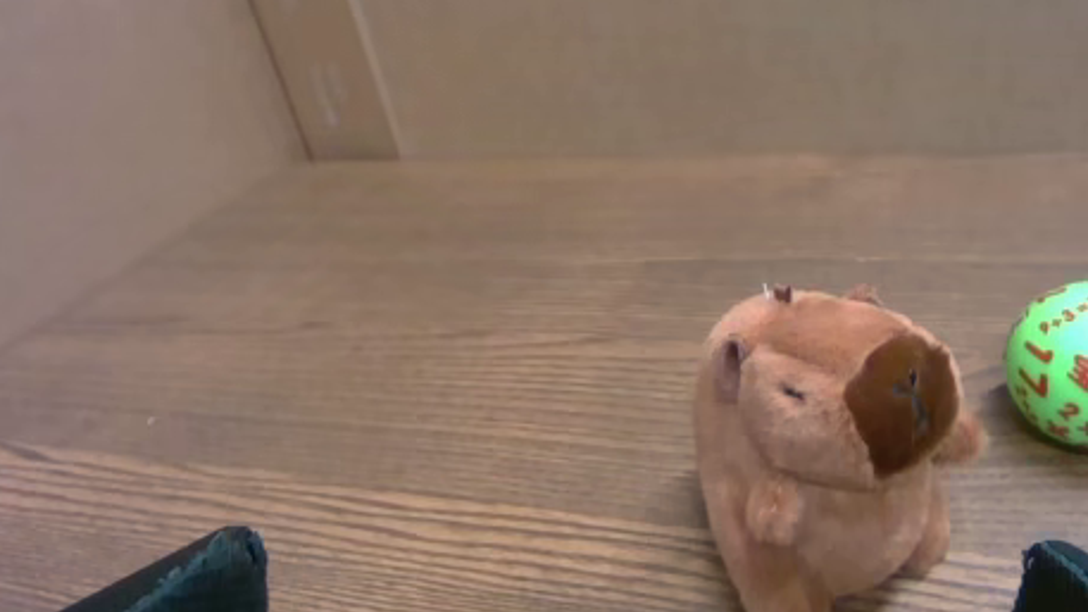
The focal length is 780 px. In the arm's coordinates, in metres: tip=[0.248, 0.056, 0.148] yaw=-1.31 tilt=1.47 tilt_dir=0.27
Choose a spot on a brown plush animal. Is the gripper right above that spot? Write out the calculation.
Brown plush animal: pixel (832, 422)
Spot straight below the gripper: below the picture
Offset right in the picture ≈ 0.044 m
Offset up in the picture ≈ 0.098 m
Picture right, in the arm's axes = (cos(yaw), sin(yaw)) = (cos(-1.31), sin(-1.31)) = (0.258, -0.966)
Picture up, in the arm's axes = (-sin(yaw), cos(yaw)) = (0.966, 0.258)
Move = offset right * picture right + offset up * picture up = 0.044 * (0.258, -0.966) + 0.098 * (0.966, 0.258) = (0.106, -0.017) m
Goal = tip + move = (0.248, 0.056) + (0.106, -0.017) = (0.354, 0.039) m
Length of the move = sqrt(0.106^2 + (-0.017)^2) = 0.107 m
Lined up (within 0.02 m)? 0.107 >= 0.02, so no
